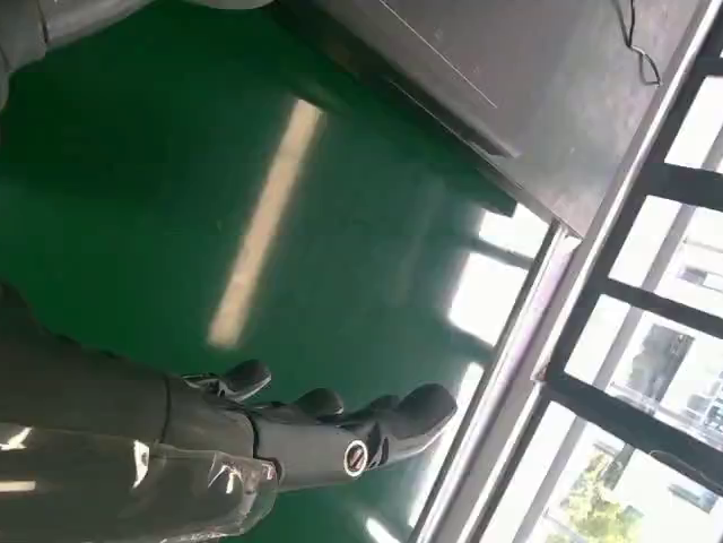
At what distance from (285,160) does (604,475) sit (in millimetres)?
2085

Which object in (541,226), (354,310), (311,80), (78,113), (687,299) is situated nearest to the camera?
(78,113)

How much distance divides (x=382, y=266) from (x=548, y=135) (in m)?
0.19

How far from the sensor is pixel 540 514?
2002 millimetres

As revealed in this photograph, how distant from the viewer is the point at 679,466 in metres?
1.80

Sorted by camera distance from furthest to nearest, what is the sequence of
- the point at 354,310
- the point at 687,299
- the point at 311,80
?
the point at 687,299 → the point at 354,310 → the point at 311,80

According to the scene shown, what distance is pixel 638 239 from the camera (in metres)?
1.97

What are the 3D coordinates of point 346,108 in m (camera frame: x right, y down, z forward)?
(-0.010, -0.101, 0.302)

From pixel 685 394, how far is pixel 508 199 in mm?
1770

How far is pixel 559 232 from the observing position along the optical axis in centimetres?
60.1

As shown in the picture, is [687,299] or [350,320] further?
[687,299]

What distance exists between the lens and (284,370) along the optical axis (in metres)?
0.35

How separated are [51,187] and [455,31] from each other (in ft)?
0.74

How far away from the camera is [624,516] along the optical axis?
73.25 inches

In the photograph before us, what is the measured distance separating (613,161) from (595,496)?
5.797 ft

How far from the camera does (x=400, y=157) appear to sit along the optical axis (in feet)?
1.17

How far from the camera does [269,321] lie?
32.4 cm

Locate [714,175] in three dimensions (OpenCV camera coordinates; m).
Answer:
(1.281, -0.348, 1.865)

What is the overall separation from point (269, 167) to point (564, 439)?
205.4 centimetres

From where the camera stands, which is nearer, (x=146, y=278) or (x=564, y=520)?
(x=146, y=278)

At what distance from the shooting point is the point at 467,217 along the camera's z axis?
45.1 cm

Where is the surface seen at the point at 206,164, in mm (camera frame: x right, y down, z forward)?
(-81, -56, 249)

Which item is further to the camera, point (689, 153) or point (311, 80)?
point (689, 153)
